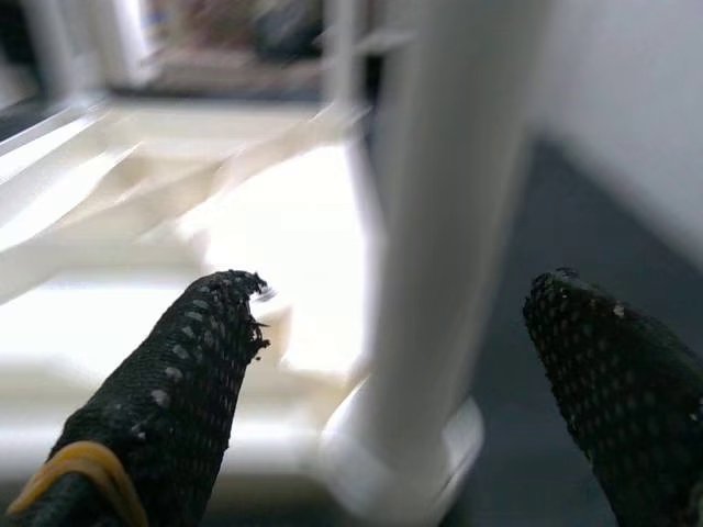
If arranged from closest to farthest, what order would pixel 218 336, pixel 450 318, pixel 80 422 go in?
pixel 80 422, pixel 218 336, pixel 450 318

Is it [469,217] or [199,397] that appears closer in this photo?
[199,397]

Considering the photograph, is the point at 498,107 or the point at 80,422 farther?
the point at 498,107

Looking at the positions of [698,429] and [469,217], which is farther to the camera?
[469,217]

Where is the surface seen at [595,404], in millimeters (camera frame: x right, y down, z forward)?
(41, 25, 74)

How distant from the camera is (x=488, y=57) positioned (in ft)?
0.278

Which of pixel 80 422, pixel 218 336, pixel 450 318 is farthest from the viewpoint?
pixel 450 318

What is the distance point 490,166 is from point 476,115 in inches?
0.47

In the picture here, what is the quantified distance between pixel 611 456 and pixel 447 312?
1.95 inches

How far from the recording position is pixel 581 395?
0.078m

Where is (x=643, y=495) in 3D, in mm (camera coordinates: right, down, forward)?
(43, 35, 65)

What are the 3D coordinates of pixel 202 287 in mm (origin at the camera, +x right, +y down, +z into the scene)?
(-29, 6, 84)

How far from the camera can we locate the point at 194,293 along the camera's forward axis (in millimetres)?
82

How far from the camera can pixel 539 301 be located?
9.3cm

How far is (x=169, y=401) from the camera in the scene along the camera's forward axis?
0.198 feet

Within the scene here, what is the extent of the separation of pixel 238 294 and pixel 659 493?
0.248ft

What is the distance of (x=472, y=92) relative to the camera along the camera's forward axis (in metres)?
0.088

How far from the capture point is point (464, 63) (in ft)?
0.283

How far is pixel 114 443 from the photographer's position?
0.177 ft

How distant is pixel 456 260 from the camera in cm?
10.6

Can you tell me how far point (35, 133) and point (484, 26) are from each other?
52.3cm

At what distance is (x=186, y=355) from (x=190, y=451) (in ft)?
0.046
